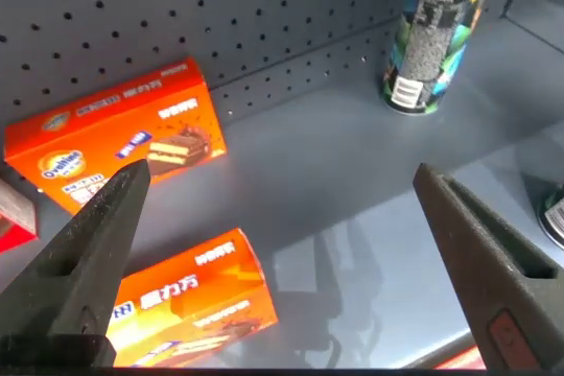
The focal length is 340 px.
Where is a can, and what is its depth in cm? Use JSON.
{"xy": [437, 25], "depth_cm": 28.4}
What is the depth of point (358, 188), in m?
0.331
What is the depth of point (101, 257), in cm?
8.2
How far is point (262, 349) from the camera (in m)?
0.263
